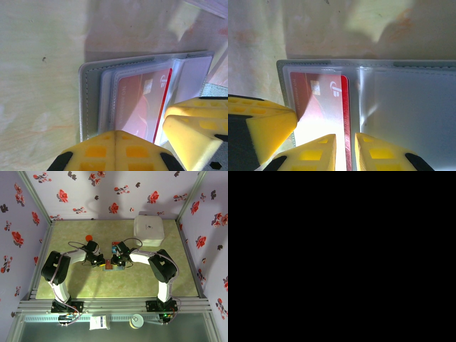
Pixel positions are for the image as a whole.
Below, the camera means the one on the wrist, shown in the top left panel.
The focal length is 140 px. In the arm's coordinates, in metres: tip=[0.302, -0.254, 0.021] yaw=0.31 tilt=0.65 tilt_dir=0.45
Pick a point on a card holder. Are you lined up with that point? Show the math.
Card holder: pixel (90, 92)
Going straight down, the gripper lands at: (115, 129)
Error right in the picture ≈ -0.013 m
Error up in the picture ≈ 0.031 m
Picture right, in the arm's axes = (cos(yaw), sin(yaw)) = (cos(0.31), sin(0.31)) = (0.952, 0.305)
Picture up, in the arm's axes = (-sin(yaw), cos(yaw)) = (-0.305, 0.952)
Move = error right × picture right + error up × picture up = -0.013 × (0.952, 0.305) + 0.031 × (-0.305, 0.952) = (-0.022, 0.026) m
Target = tip + move = (0.302, -0.254) + (-0.022, 0.026) = (0.280, -0.228) m
Distance to move = √((-0.022)² + 0.026²) = 0.034 m
Lined up (within 0.02 m)? 0.034 ≥ 0.02, so no
